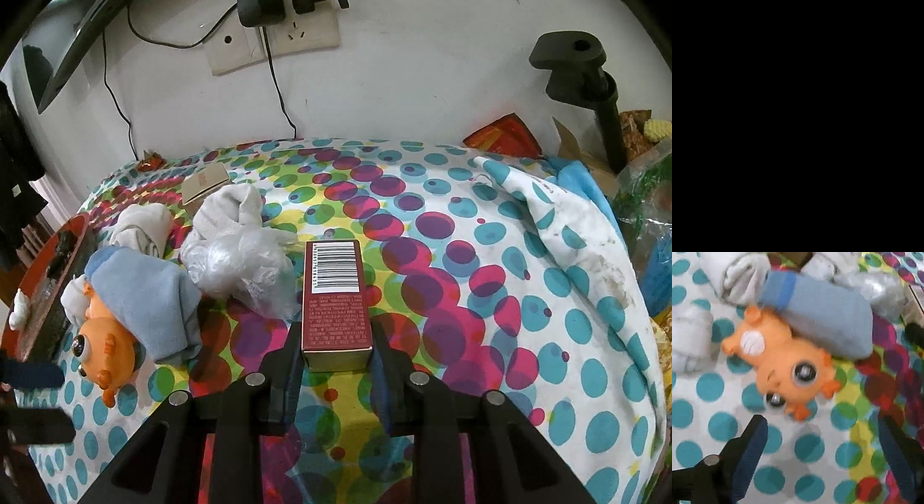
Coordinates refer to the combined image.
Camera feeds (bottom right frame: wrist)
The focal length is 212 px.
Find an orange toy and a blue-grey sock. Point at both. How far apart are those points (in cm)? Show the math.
Orange toy: at (785, 361), depth ≈ 13.2 cm
Blue-grey sock: at (826, 309), depth ≈ 14.2 cm
Offset across the image ≈ 4.4 cm
Depth offset = 14.2 - 13.2 = 1.0 cm
Total distance = √(offset across the image² + depth offset²) = √(4.4² + 1.0²) = 4.5 cm
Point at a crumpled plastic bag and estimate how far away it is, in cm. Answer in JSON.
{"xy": [881, 289], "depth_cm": 18.5}
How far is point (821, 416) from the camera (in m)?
0.172
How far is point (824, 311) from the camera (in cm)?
14.1
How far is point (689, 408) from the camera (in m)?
0.144
